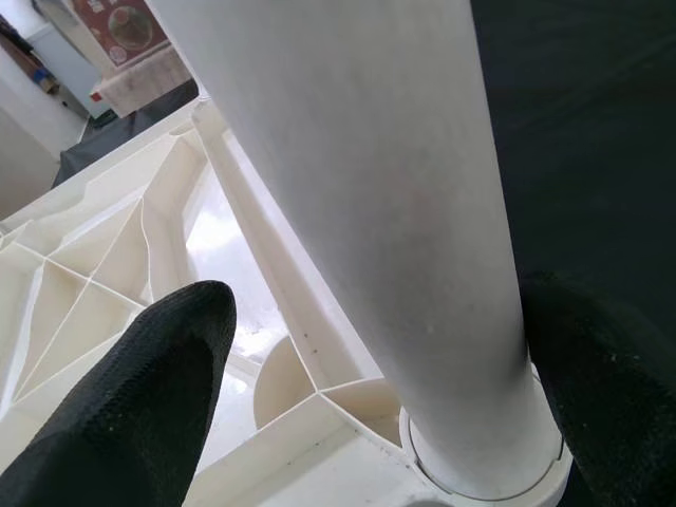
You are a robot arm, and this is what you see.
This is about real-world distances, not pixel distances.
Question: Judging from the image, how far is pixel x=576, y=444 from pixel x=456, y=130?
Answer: 2.3 inches

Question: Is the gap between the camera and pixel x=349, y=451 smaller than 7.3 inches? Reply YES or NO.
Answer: YES

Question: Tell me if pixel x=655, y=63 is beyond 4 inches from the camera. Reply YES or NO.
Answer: YES

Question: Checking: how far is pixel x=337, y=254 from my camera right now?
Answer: 2.7 inches

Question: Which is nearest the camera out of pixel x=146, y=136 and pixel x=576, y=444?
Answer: pixel x=576, y=444

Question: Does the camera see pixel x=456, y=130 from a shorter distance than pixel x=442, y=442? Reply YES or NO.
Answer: YES

